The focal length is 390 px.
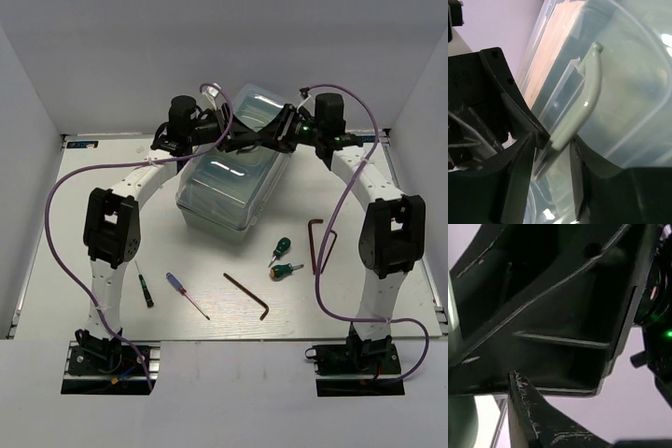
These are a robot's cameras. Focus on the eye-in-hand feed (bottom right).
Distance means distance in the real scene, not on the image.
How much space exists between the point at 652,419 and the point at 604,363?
68.5 cm

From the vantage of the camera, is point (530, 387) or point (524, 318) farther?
point (524, 318)

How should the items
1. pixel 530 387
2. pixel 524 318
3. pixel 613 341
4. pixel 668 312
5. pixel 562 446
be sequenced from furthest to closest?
pixel 668 312 → pixel 613 341 → pixel 524 318 → pixel 530 387 → pixel 562 446

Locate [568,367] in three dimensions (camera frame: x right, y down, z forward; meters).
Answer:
(0.003, 0.015, 0.180)

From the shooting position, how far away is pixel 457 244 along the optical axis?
0.667 metres

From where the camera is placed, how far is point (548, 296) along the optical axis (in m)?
0.153

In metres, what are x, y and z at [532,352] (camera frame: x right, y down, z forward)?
(-0.012, 0.007, 0.157)

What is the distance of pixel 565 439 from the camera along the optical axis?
8.3 centimetres

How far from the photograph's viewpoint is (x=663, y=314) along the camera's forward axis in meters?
0.268

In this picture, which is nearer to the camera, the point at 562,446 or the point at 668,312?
the point at 562,446

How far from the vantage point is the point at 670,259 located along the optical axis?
242mm

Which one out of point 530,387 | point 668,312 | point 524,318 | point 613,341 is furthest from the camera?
point 668,312

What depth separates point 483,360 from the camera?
5.50 inches

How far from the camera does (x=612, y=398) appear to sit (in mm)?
815

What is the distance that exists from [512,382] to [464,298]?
5.9 centimetres

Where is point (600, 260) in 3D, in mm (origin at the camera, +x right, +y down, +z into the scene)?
(16, -31, 166)

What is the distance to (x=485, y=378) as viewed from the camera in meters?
0.143

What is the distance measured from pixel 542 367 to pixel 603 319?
3.4 cm

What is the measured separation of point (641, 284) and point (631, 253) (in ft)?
0.050

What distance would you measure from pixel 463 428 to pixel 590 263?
8.2 cm

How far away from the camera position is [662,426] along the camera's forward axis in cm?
82.9

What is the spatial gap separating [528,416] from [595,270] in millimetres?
90
